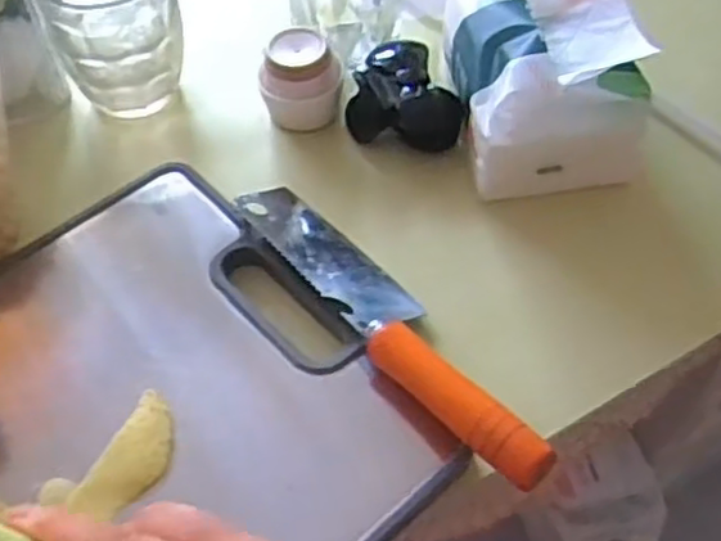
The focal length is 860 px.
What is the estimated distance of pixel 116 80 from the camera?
51.5 cm

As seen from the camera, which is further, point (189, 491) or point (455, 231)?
point (189, 491)

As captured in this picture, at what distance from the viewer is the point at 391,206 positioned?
49.5 cm

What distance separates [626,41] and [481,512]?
263 mm

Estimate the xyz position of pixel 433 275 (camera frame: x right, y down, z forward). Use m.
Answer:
(0.039, 0.003, 0.460)

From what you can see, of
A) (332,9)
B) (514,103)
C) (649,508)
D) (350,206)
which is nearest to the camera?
(514,103)

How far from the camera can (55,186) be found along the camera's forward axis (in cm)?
50.8

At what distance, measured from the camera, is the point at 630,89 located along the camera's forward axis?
0.467m

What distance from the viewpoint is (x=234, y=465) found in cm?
65.0

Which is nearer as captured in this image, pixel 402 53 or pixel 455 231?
pixel 455 231

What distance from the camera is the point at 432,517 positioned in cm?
42.9

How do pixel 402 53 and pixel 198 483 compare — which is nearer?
pixel 402 53

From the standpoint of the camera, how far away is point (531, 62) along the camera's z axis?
448 mm

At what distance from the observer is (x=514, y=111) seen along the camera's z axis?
1.472 ft

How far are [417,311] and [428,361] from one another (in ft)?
0.190

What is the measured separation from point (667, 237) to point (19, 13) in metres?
0.402

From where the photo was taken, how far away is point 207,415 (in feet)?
2.117

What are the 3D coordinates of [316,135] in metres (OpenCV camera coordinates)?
(-0.027, -0.083, 0.525)

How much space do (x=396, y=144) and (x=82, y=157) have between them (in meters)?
0.191

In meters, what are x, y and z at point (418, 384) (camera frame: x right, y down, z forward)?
(0.026, 0.051, 0.386)

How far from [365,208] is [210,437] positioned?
9.66 inches

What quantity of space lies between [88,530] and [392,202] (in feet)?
0.857

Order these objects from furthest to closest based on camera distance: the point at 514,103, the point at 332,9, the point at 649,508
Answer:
the point at 649,508, the point at 332,9, the point at 514,103
